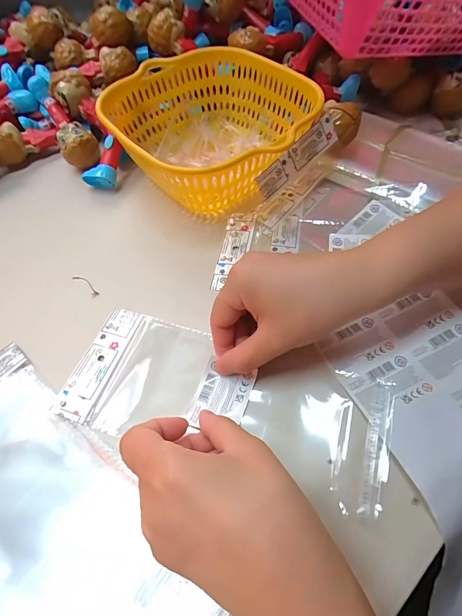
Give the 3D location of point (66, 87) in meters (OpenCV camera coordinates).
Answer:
(-0.195, -0.260, 0.402)

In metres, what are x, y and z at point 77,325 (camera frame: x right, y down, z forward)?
(-0.136, 0.016, 0.301)

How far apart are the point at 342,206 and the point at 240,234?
0.119m

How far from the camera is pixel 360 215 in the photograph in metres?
0.344

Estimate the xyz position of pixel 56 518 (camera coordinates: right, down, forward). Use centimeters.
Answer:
(-11.5, 13.9, 22.5)

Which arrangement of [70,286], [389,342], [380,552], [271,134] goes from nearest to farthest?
[380,552] → [389,342] → [70,286] → [271,134]

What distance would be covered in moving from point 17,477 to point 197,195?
265mm

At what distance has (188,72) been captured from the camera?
406 mm

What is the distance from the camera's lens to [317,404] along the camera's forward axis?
0.254 m

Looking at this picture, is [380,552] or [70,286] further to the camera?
[70,286]

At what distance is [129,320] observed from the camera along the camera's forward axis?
0.300 metres

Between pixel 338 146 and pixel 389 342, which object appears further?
pixel 338 146

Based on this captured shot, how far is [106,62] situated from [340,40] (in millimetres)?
277

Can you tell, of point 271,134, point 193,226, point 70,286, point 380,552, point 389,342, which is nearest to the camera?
point 380,552

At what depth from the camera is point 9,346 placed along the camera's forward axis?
29.1 cm

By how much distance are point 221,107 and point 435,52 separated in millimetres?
250

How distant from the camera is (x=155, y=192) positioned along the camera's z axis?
386mm

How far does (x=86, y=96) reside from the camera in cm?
41.0

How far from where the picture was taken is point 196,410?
25.4 cm

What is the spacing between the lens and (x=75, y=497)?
231 millimetres

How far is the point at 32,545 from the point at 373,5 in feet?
1.808
